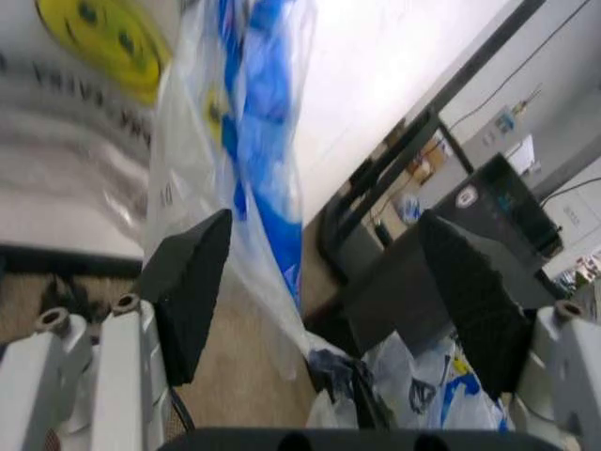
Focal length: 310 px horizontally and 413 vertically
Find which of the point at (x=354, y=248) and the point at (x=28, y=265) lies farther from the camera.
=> the point at (x=354, y=248)
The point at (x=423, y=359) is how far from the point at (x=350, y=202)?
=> 30.1 in
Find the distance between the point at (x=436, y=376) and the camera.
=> 27.5 in
